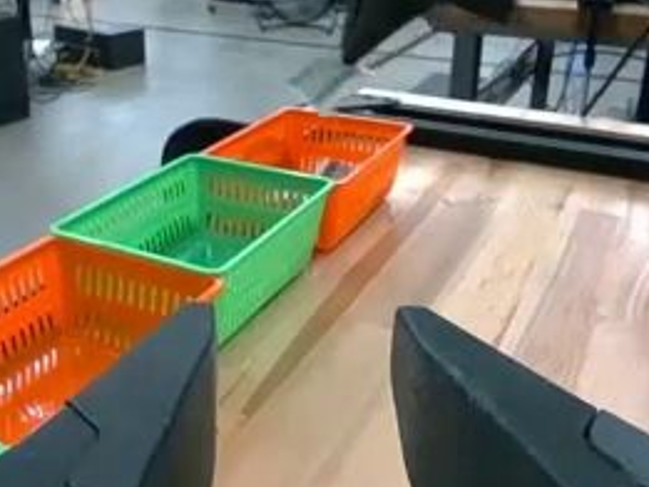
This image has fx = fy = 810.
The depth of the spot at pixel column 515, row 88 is 3010 mm.
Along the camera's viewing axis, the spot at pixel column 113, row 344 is 427 mm out.
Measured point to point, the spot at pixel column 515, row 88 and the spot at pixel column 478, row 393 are 3062 mm apart.
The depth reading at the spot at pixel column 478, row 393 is 81 mm.
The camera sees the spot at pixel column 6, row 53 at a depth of 3320 mm.
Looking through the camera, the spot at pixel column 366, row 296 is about 505 mm away.
